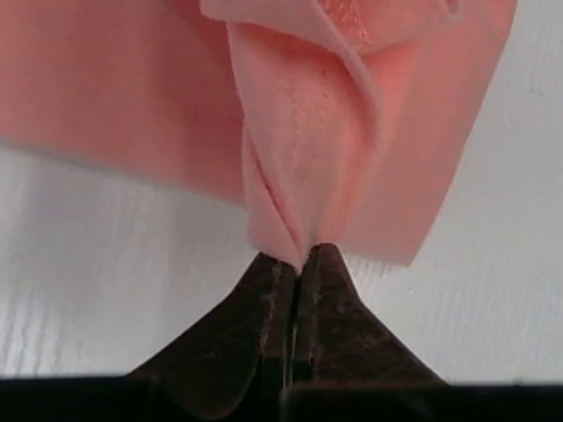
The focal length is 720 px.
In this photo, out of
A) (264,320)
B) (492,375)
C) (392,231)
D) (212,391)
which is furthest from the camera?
(492,375)

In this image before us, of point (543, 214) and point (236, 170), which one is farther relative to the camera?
point (543, 214)

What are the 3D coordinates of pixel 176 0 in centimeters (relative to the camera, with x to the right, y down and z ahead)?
(-3.3, -6.6, 22.4)

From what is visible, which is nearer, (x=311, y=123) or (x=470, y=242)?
(x=311, y=123)

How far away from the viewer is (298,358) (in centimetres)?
8.6

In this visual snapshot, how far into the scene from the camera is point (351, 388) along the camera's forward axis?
35 millimetres

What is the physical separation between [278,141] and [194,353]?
0.061 m

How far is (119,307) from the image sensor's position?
0.241 metres

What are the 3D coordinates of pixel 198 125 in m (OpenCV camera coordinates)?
(-0.027, -0.028, 0.234)

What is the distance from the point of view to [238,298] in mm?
109

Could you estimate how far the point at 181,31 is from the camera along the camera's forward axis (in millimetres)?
226

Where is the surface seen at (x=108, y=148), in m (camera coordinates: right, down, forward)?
(-0.054, -0.020, 0.231)

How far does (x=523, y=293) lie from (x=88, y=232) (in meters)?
0.166

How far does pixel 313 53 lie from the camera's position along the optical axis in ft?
0.474

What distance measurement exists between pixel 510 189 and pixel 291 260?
16.8cm

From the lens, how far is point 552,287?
0.283 metres

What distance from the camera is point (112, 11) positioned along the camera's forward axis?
22.3cm

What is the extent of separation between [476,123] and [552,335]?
0.095m

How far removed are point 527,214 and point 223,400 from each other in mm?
230

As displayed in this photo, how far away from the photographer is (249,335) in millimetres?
93

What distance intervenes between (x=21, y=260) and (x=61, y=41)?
69 millimetres

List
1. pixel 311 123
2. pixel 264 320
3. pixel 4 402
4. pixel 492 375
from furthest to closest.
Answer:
pixel 492 375
pixel 311 123
pixel 264 320
pixel 4 402

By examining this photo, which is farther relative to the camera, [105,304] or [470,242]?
[470,242]
